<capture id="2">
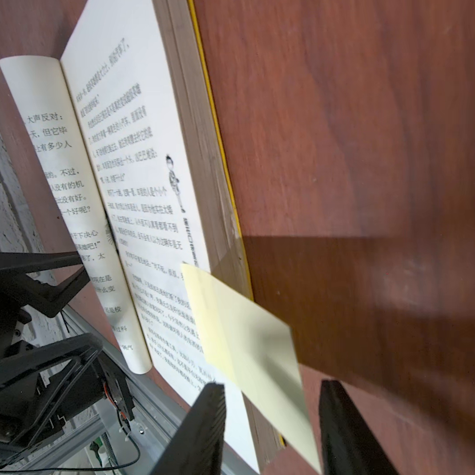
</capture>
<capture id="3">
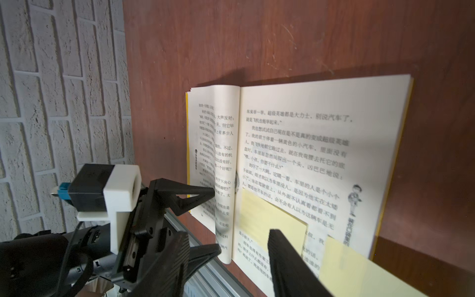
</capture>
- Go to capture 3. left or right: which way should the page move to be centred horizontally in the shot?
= left
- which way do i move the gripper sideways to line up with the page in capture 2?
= left
